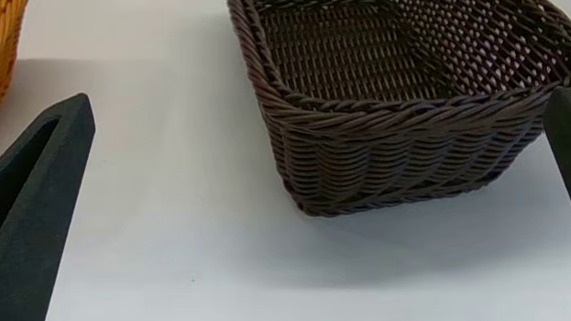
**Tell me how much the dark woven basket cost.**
The photo doesn't show what the basket cost, so I can't tell.

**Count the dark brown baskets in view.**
There is one dark brown basket in view.

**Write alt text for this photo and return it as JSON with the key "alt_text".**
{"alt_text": "A dark brown woven basket on a white surface, seen between the dark fingers of a gripper, with part of an orange-brown object at the upper left."}

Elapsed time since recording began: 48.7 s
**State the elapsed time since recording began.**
The elapsed time since recording began is 48.7 s.

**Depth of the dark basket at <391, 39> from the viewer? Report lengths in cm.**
~48.5 cm

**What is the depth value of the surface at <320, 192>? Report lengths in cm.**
~32.7 cm

